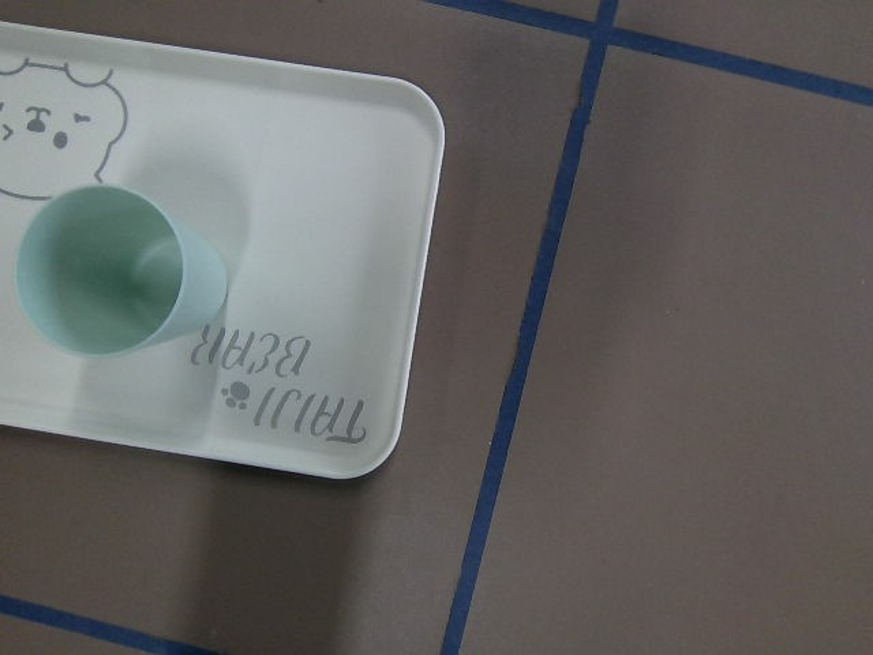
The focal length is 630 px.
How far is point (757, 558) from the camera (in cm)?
35.6
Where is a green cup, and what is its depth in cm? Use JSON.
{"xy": [113, 279], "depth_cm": 34.6}
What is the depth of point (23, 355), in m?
0.361
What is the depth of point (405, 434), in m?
0.359
